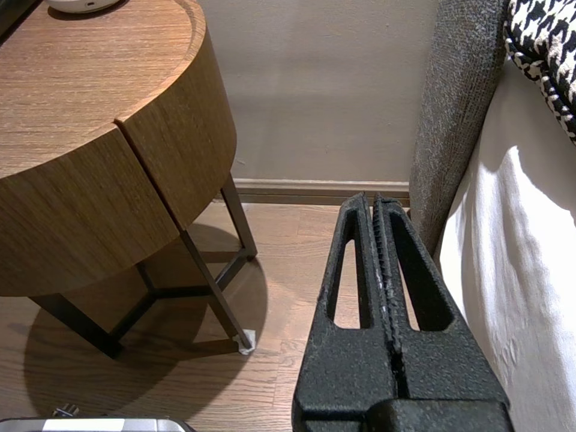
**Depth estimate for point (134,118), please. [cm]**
Around 35.0 centimetres.

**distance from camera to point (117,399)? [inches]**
Around 30.5 inches.

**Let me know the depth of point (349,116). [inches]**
Around 28.0 inches.

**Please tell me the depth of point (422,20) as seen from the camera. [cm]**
Around 55.9 centimetres.

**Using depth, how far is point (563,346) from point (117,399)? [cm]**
Around 78.7 centimetres.

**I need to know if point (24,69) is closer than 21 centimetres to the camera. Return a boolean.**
False

